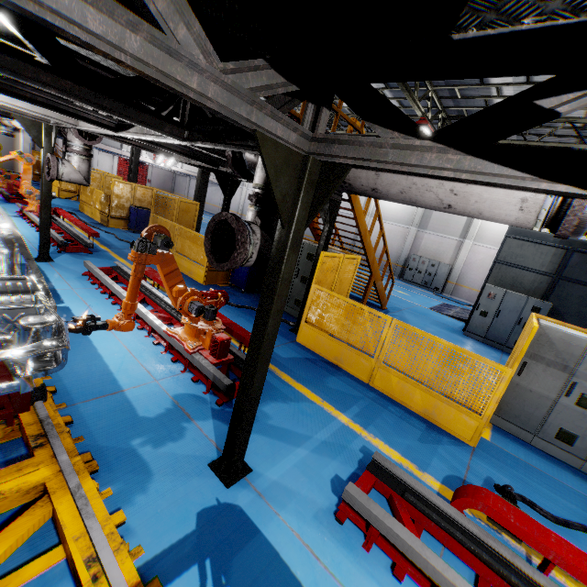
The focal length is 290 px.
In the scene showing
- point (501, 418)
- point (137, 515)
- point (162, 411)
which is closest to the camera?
point (137, 515)

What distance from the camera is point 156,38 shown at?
1.44 meters

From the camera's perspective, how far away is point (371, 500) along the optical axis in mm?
3006

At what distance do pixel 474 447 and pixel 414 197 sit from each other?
4809 mm

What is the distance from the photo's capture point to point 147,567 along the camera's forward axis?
2342mm

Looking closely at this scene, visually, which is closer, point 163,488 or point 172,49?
point 172,49

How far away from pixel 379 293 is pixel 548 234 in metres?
6.31

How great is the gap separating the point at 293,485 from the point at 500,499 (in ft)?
7.37

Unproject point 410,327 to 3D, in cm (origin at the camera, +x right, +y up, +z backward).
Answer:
(219, -64, -548)

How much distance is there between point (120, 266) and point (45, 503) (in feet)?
21.4

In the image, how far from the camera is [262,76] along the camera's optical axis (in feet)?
6.48

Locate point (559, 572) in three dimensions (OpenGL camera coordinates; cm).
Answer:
(290, -305, -320)

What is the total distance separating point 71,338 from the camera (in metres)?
4.93

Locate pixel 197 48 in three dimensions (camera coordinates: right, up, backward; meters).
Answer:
(-0.53, 1.35, -1.62)

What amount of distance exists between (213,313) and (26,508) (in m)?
2.98

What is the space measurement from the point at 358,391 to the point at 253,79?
5.24 m

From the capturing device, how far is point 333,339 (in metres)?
6.55

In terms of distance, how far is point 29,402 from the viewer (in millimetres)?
3111

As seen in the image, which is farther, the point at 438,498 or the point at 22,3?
the point at 438,498

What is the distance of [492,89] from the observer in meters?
11.2

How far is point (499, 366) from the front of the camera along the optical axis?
4.66 m

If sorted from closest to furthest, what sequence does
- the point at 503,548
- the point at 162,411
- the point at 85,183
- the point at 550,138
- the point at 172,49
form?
the point at 172,49
the point at 503,548
the point at 162,411
the point at 85,183
the point at 550,138

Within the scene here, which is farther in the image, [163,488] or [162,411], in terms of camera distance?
[162,411]
